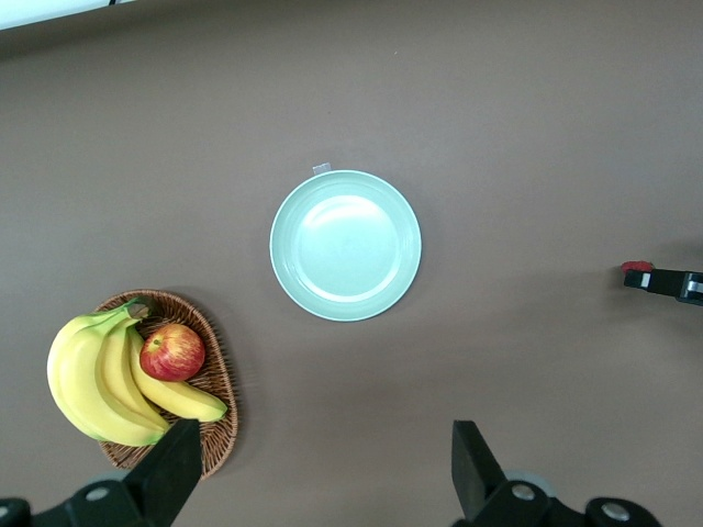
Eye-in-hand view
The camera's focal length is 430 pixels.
Query: Moving the red apple away from the photo's centre by pulling: which side is the puller on, right or left?
Result: left
Query: Would at least one of these be false in the camera view: 'the red apple is left of the gripper', 'the gripper is right of the red apple'?
Result: no
